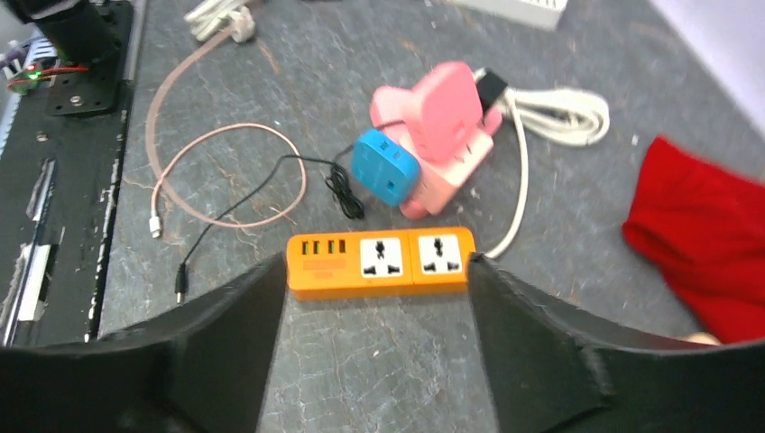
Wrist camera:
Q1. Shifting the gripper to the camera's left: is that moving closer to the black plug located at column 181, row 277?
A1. Yes

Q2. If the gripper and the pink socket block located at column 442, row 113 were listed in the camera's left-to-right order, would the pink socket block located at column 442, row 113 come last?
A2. Yes

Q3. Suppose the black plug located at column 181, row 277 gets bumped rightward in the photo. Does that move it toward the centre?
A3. Yes

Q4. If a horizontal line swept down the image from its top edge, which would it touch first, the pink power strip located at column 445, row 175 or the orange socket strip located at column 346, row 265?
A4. The pink power strip

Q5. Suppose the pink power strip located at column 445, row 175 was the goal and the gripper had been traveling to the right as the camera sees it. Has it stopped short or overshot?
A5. Stopped short

